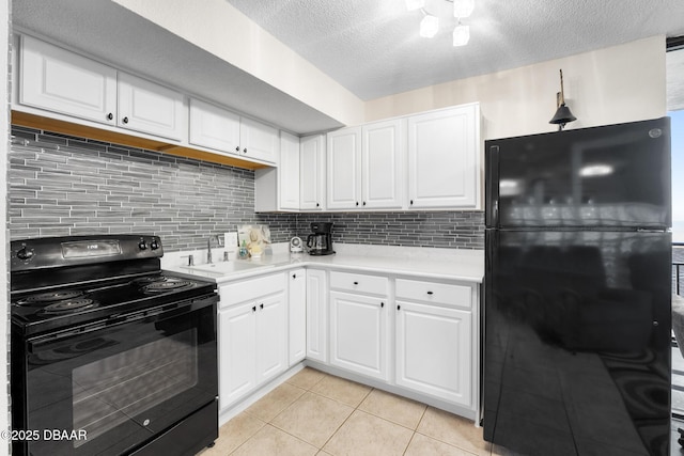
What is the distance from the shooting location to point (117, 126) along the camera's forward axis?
64.5 inches

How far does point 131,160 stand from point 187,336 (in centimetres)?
122

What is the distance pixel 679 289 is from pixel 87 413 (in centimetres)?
377

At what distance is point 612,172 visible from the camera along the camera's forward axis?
1.38 m

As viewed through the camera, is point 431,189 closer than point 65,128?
No

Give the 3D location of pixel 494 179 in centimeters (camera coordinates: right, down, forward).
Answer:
(81, -26, 162)

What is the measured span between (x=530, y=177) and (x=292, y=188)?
1.96m

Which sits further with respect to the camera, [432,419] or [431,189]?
[431,189]

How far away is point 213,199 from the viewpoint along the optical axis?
8.17ft

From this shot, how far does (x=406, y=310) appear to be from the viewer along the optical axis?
208 centimetres

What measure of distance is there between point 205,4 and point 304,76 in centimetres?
78

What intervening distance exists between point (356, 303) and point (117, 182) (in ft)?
5.84

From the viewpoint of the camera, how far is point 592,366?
4.69 feet

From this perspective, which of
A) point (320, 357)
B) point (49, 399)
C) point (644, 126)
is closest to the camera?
point (49, 399)

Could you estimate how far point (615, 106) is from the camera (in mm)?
2016

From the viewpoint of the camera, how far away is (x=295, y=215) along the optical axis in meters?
3.34

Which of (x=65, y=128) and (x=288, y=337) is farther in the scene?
(x=288, y=337)

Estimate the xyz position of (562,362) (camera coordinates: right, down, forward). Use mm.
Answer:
(1076, 657, 1481)

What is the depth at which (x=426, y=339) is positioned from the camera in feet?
6.61

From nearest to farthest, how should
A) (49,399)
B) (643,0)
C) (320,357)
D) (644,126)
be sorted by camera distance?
(49,399) → (644,126) → (643,0) → (320,357)

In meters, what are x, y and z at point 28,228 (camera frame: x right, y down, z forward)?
(-1.59, 0.00, 1.54)

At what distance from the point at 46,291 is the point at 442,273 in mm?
2150

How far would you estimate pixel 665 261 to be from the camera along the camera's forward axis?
4.31 ft
